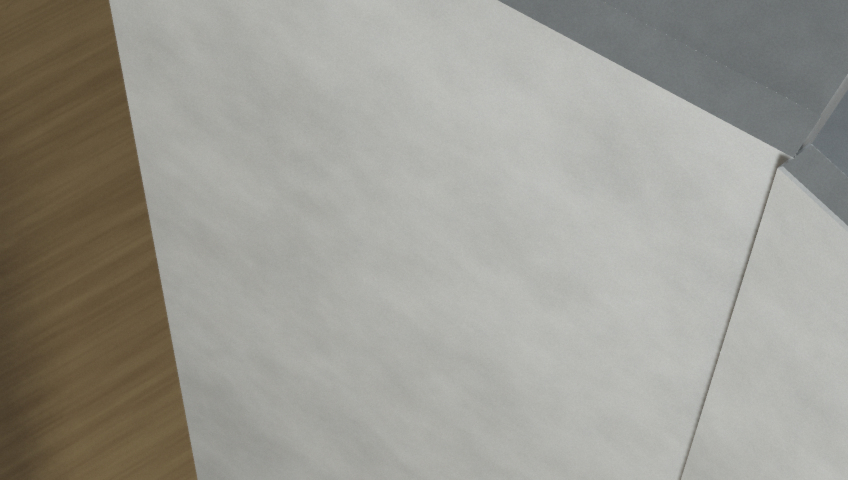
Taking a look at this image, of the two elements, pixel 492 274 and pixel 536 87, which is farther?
pixel 492 274

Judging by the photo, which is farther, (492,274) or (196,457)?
(196,457)

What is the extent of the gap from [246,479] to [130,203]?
31.0cm

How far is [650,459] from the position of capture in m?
0.848

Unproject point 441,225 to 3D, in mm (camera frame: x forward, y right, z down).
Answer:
(797, 7, -5)

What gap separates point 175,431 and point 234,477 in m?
0.166

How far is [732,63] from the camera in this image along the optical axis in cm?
65.0

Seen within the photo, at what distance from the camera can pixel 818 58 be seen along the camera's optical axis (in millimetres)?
651

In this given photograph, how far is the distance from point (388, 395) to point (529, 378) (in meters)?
0.116

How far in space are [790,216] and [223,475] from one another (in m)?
0.597

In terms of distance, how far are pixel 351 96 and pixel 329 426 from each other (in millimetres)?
302

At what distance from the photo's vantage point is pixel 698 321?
2.429ft

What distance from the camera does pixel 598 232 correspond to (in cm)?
73.3

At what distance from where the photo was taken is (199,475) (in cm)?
120.5

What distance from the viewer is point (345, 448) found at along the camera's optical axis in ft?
3.401

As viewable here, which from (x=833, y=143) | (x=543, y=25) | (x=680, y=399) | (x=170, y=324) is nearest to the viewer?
(x=543, y=25)

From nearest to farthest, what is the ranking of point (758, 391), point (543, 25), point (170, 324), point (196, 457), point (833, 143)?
point (543, 25) < point (758, 391) < point (833, 143) < point (170, 324) < point (196, 457)

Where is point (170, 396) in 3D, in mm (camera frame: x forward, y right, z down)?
(1341, -161, 99)

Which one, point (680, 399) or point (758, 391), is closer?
point (758, 391)

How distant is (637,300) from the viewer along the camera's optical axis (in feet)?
2.474

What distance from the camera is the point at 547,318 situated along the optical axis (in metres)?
0.805

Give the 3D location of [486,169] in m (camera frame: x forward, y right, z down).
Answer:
(0.745, 0.022, -0.025)

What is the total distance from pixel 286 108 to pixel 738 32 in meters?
0.206
